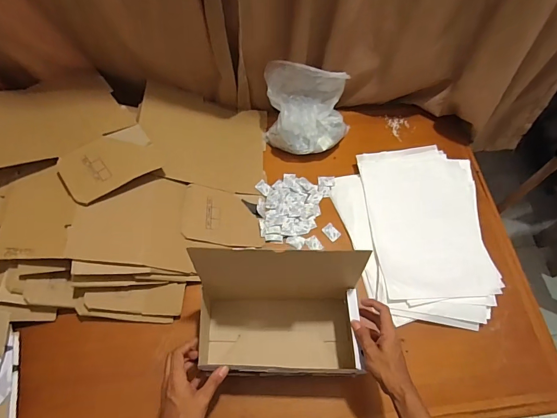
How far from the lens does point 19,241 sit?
2.213 feet

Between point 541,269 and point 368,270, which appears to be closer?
point 368,270

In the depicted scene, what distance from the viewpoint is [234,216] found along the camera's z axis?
81.5 centimetres

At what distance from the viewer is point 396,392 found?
503 millimetres

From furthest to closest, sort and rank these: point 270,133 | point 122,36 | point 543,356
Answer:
point 270,133 > point 122,36 > point 543,356

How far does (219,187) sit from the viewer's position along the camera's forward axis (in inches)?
33.02

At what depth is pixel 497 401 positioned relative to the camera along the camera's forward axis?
65.6 cm

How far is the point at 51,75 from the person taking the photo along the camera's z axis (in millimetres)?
905

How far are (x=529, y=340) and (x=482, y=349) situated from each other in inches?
3.88

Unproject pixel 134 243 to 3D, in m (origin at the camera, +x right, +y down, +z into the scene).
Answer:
(-0.288, 0.070, 0.705)

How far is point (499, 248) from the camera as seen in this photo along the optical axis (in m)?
0.815

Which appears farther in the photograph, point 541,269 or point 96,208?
point 541,269

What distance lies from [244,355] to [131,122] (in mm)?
567

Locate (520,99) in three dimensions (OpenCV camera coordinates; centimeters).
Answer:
(64.5, -28.9, 97.6)

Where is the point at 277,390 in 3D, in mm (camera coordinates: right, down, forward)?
(-1, 348, 657)

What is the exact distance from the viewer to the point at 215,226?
2.601ft

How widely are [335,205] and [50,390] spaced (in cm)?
69.9

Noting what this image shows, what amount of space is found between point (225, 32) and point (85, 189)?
0.421m

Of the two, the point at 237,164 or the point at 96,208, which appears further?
the point at 237,164

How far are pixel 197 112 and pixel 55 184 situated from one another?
36.5cm

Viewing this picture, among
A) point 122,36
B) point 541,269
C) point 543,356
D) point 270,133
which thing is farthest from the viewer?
point 541,269

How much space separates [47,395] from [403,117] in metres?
1.050

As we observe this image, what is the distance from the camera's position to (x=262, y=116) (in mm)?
994
